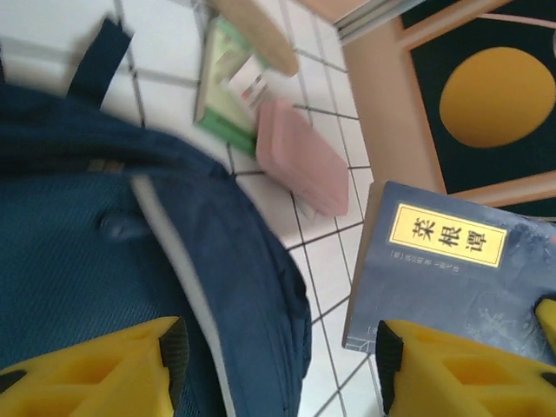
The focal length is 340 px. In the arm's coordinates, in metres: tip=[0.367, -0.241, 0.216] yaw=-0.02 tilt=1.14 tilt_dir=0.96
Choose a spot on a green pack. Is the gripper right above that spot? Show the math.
Green pack: pixel (228, 87)
Where the gripper would land: (31, 342)
Gap right in the picture ≈ 0.117 m
Gap up in the picture ≈ 0.267 m
Picture right, in the arm's axes = (cos(yaw), sin(yaw)) = (cos(-0.02), sin(-0.02)) = (1.000, -0.020)
Picture up, in the arm's axes = (-sin(yaw), cos(yaw)) = (0.020, 1.000)
Move = gap right × picture right + gap up × picture up = 0.117 × (1.000, -0.020) + 0.267 × (0.020, 1.000) = (0.122, 0.265) m
New position = tip + move = (0.367, -0.241) + (0.122, 0.265) = (0.489, 0.024) m
Distance to move = √(0.122² + 0.265²) = 0.292 m
Lined up (within 0.02 m)? 0.292 ≥ 0.02, so no
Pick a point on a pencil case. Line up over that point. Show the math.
Pencil case: pixel (302, 158)
Where the gripper would land: (31, 342)
Gap right in the picture ≈ 0.216 m
Gap up in the picture ≈ 0.211 m
Picture right, in the arm's axes = (cos(yaw), sin(yaw)) = (cos(-0.02), sin(-0.02)) = (1.000, -0.020)
Picture up, in the arm's axes = (-sin(yaw), cos(yaw)) = (0.020, 1.000)
Move = gap right × picture right + gap up × picture up = 0.216 × (1.000, -0.020) + 0.211 × (0.020, 1.000) = (0.220, 0.207) m
New position = tip + move = (0.367, -0.241) + (0.220, 0.207) = (0.587, -0.034) m
Distance to move = √(0.220² + 0.207²) = 0.302 m
Lined up to begin with (within 0.02 m)? 0.302 ≥ 0.02, so no
